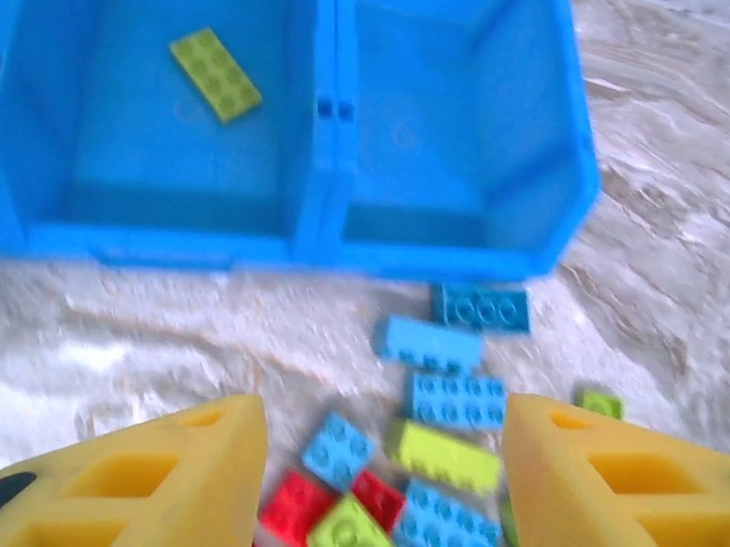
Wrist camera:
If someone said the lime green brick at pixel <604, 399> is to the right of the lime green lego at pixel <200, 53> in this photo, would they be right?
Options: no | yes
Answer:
yes
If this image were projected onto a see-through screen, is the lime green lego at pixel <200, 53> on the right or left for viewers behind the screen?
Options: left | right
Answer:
right
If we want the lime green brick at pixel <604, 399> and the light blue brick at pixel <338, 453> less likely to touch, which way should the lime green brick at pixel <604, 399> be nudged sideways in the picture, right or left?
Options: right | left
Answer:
right
